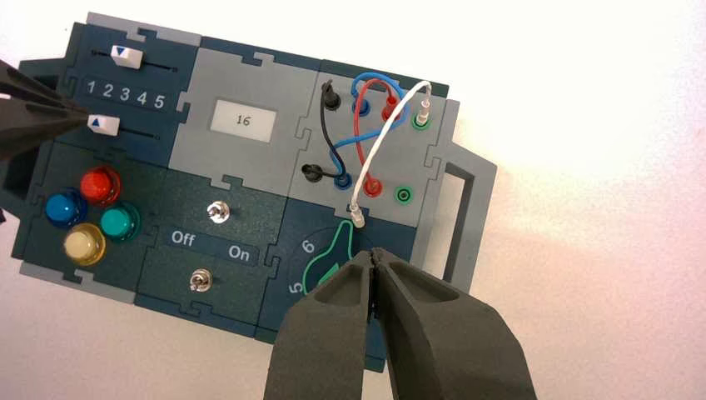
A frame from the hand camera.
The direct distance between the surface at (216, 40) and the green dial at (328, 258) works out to 19.8 cm.
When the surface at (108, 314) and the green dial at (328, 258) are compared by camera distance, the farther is the surface at (108, 314).
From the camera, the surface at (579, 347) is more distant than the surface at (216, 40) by 5.2 cm.
